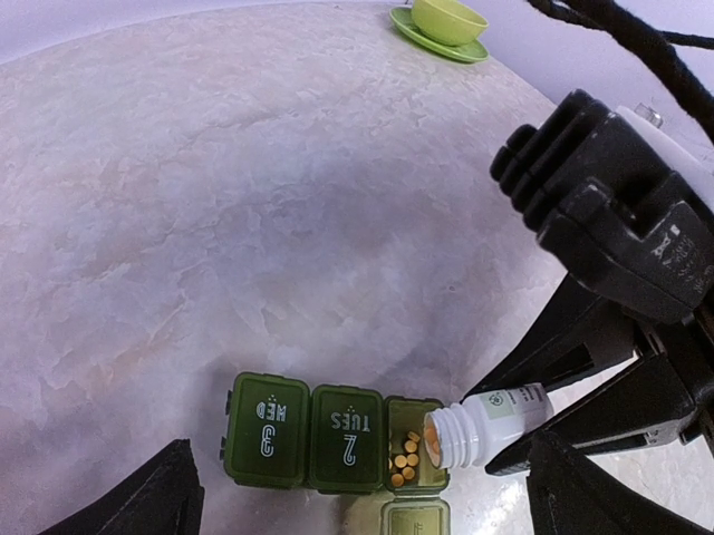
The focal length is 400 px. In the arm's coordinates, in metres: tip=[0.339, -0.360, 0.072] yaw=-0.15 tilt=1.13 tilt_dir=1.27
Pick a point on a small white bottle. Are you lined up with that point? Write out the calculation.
Small white bottle: pixel (466, 434)
Where the gripper would land if it went straight down: (328, 479)
Offset right in the image: about 0.043 m
Offset up in the image: about 0.013 m
Image right, in the arm's axes = (cos(yaw), sin(yaw)) = (cos(-0.15), sin(-0.15)) = (0.989, -0.149)
Image up, in the arm's axes = (-sin(yaw), cos(yaw)) = (0.149, 0.989)
Move = offset right * image right + offset up * image up = 0.043 * (0.989, -0.149) + 0.013 * (0.149, 0.989) = (0.044, 0.006) m
New position = tip + move = (0.339, -0.360) + (0.044, 0.006) = (0.383, -0.354) m
Length of the move = sqrt(0.044^2 + 0.006^2) = 0.044 m
Lined up (within 0.02 m)? 0.044 >= 0.02, so no
